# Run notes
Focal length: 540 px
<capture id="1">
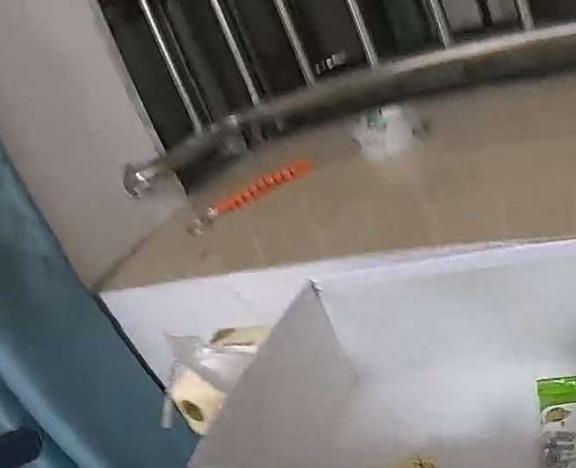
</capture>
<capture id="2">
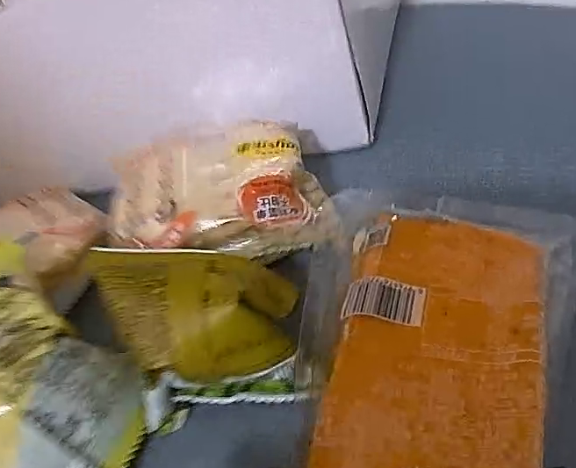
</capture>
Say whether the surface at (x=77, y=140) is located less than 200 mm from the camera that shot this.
no
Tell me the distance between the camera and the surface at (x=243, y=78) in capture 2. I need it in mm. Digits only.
222
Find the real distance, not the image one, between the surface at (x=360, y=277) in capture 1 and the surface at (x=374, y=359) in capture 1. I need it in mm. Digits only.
86
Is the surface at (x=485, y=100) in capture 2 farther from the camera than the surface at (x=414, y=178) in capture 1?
no
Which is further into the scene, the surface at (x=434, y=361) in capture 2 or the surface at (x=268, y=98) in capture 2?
surface at (x=268, y=98) in capture 2
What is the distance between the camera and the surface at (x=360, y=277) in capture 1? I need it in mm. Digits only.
433
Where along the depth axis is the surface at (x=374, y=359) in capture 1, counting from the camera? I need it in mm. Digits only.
467
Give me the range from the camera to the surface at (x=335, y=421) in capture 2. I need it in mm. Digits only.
104
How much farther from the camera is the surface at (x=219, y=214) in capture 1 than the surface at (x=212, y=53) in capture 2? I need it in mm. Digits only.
568
